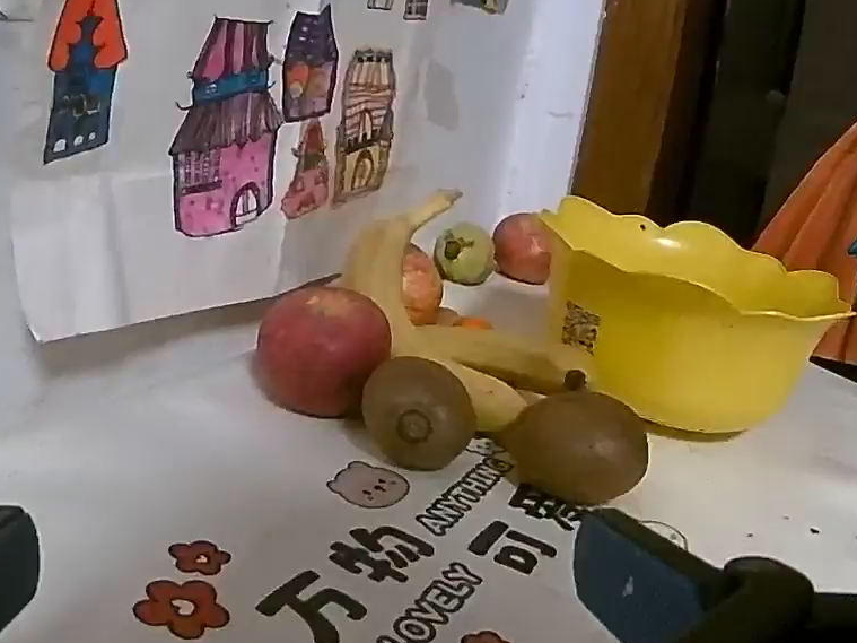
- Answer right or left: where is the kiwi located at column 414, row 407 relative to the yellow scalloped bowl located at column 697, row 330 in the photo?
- left
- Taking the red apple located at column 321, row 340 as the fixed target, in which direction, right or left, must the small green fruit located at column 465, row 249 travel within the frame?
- left
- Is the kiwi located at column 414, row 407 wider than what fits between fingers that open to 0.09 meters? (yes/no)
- no
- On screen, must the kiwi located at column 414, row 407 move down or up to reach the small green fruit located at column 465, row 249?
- up
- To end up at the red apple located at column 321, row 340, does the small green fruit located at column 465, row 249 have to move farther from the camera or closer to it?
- closer
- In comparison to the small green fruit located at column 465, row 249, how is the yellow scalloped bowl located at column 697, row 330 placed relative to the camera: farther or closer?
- closer
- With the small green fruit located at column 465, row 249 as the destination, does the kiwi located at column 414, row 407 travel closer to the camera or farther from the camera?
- farther
